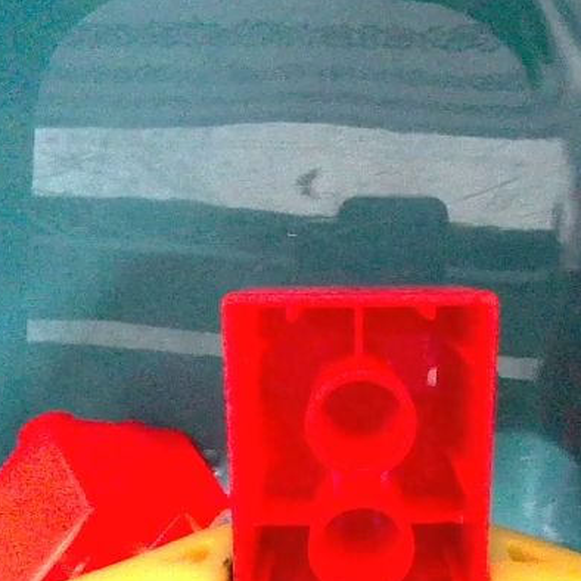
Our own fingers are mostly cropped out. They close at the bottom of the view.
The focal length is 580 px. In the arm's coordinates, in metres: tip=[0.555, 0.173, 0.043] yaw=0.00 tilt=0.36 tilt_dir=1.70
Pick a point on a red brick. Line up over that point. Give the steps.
Red brick: at (357, 462)
Spot straight below the gripper: (361, 554)
Error right in the image ~ 0.001 m
Error up in the image ~ 0.021 m
Image right, in the arm's axes = (cos(yaw), sin(yaw)) = (cos(0.00), sin(0.00)) = (1.000, 0.000)
Image up, in the arm's axes = (-sin(yaw), cos(yaw)) = (0.000, 1.000)
Move = error right * image right + error up * image up = 0.001 * (1.000, 0.000) + 0.021 * (0.000, 1.000) = (0.001, 0.021) m
New position = tip + move = (0.555, 0.173) + (0.001, 0.021) = (0.556, 0.194) m
Length of the move = sqrt(0.001**2 + 0.021**2) = 0.021 m
Lined up before moving (within 0.02 m)? 0.021 >= 0.02, so no
